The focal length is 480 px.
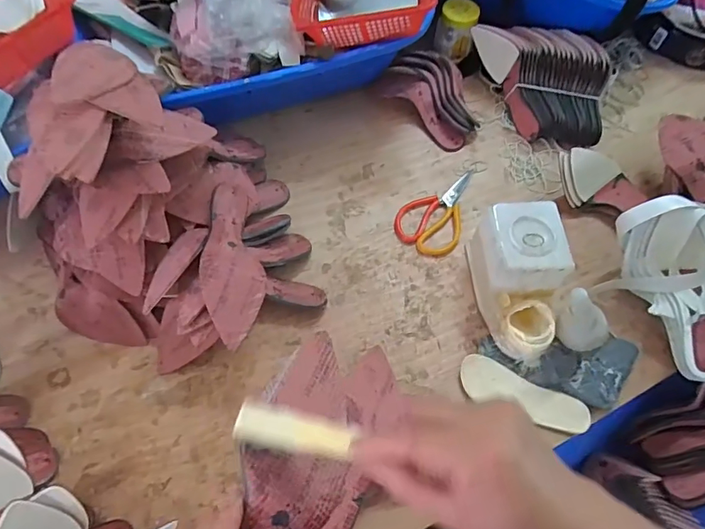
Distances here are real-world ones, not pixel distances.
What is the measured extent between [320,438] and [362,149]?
0.67 meters

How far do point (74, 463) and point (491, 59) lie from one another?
0.96m

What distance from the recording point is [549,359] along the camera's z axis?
71.1 cm

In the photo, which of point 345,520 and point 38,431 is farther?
point 38,431

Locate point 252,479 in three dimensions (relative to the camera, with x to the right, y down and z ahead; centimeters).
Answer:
(-6.7, 14.3, 32.3)

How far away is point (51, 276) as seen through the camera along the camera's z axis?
0.76 metres

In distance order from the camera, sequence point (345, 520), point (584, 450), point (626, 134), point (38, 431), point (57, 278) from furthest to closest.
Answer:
point (626, 134) → point (584, 450) → point (57, 278) → point (38, 431) → point (345, 520)

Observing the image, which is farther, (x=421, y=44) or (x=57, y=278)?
(x=421, y=44)

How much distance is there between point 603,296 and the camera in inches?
30.70

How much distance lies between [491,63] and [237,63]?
0.50 metres

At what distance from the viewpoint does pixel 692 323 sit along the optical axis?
2.199 feet

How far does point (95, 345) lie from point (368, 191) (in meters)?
0.49

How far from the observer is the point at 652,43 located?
40.41 inches

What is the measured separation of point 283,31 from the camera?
29.28 inches

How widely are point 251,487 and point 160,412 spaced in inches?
15.68

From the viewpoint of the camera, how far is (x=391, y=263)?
78.5 cm

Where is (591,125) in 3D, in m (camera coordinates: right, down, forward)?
(0.429, -0.250, 0.869)

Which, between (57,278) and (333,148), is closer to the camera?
(57,278)

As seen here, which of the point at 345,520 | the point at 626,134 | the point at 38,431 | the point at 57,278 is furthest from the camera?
the point at 626,134

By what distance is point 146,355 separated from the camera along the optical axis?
0.69m

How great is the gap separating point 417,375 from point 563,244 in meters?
0.28

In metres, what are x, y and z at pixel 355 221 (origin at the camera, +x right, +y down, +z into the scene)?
(0.005, -0.073, 0.822)

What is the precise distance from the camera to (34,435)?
0.63m
